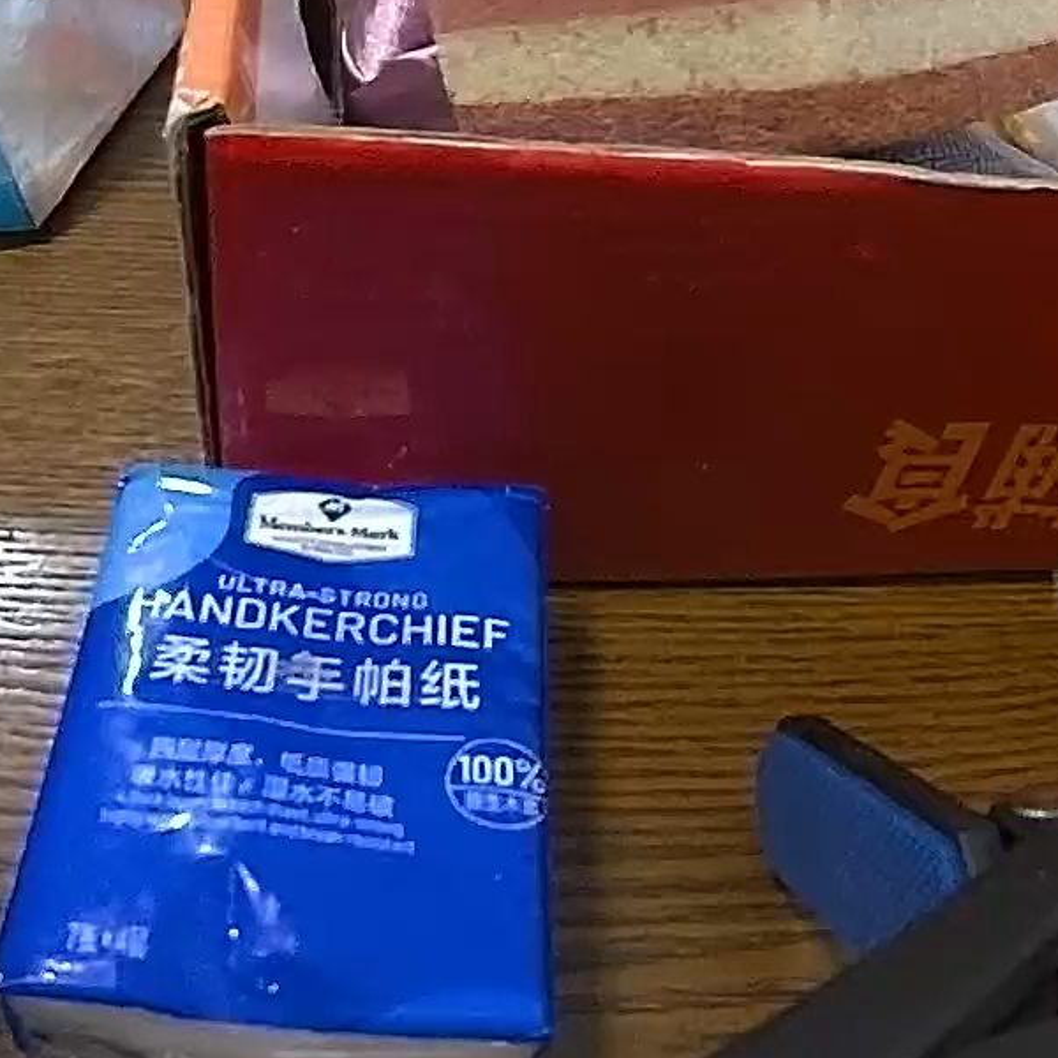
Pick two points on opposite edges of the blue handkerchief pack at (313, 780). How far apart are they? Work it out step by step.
Real size ≈ 5.1 cm
Edge pixels: (45, 762), (550, 797)
Size in the image = √((550 - 45)² + (797 - 762)²) = 506 px
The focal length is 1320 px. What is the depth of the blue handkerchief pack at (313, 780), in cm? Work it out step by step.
Depth = focal length · real size / size in the image = 1320 · 5.1 / 506 = 13.3 cm
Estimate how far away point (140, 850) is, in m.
0.121
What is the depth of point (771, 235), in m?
0.145
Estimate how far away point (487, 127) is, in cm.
19.4
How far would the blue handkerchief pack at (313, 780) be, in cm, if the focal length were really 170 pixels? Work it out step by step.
Depth = focal length · real size / size in the image = 170 · 5.1 / 506 = 1.7 cm
